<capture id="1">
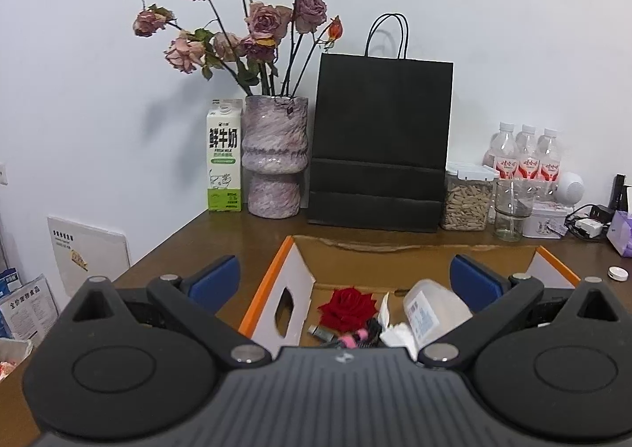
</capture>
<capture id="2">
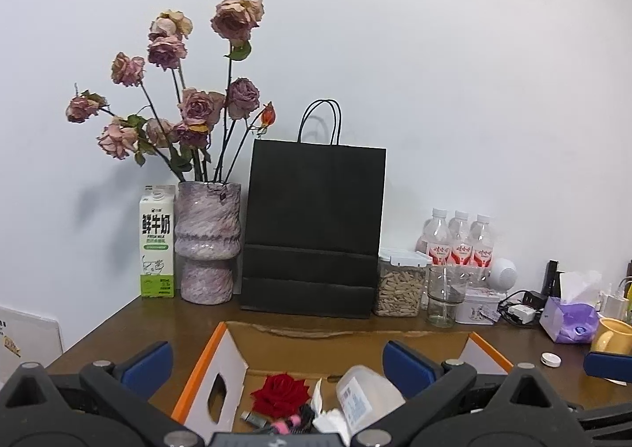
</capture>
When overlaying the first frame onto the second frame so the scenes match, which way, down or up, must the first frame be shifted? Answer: down
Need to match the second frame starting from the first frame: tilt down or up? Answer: up
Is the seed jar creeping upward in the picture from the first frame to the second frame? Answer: no
